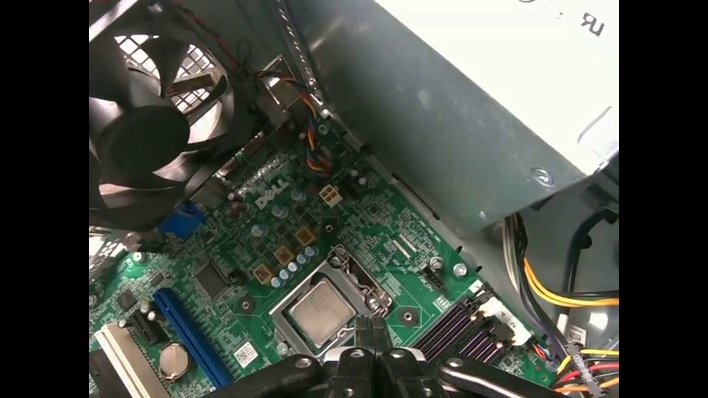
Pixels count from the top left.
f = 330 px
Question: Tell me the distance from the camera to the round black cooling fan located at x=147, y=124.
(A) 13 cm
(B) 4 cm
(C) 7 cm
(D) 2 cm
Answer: A

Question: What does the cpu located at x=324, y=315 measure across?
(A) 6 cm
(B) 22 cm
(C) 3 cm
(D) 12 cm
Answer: C

